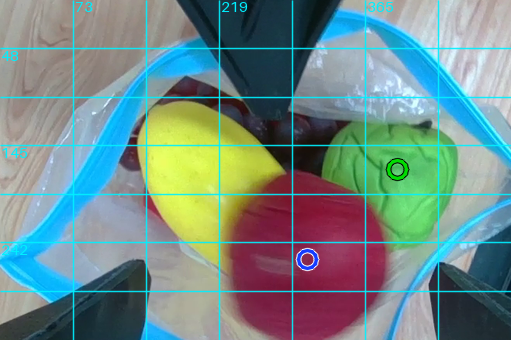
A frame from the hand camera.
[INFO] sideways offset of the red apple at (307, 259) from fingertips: 0.006 m right.
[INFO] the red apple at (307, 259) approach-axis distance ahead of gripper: 0.024 m.
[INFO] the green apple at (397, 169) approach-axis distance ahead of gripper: 0.081 m.
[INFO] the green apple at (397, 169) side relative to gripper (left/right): Right.
